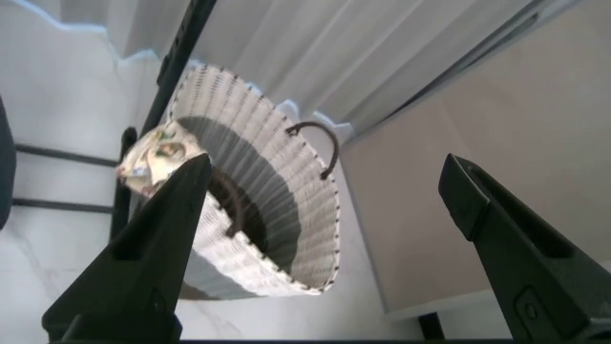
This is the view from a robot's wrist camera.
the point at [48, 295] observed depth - 666 millimetres.
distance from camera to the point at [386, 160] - 1377 millimetres.
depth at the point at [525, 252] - 122 millimetres.
